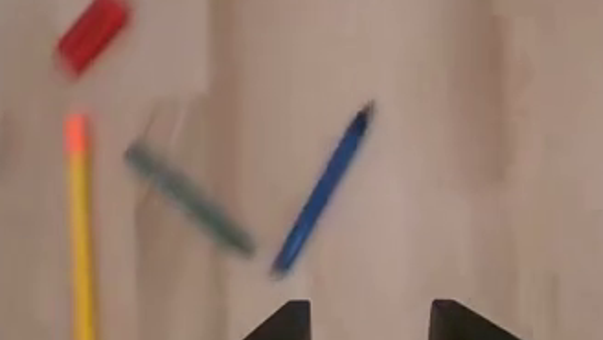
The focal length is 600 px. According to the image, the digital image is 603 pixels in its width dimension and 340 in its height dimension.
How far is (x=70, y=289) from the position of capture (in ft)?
1.042

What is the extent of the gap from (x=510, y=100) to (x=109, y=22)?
8.22 inches

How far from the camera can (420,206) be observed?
0.260m

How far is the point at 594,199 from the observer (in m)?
0.236

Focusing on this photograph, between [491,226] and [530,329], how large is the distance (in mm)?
45

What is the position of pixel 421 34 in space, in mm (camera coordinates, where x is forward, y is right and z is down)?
(271, 54, -60)

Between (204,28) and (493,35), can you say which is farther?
(204,28)

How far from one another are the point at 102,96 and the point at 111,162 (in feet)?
0.121

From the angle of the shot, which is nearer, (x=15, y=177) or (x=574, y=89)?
(x=574, y=89)

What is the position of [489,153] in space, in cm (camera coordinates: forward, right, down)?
(25.3, 8.0, -0.7)

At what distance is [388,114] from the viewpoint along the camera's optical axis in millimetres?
271

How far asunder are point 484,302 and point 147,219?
6.69 inches

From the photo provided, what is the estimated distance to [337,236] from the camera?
0.890 ft

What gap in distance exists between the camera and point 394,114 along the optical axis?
0.885ft

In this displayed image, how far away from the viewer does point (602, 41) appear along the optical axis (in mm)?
244

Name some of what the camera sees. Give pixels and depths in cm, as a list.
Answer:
- blue crayon (324,190): 27.3 cm

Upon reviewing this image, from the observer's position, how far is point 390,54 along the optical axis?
0.900 feet

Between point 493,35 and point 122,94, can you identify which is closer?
point 493,35
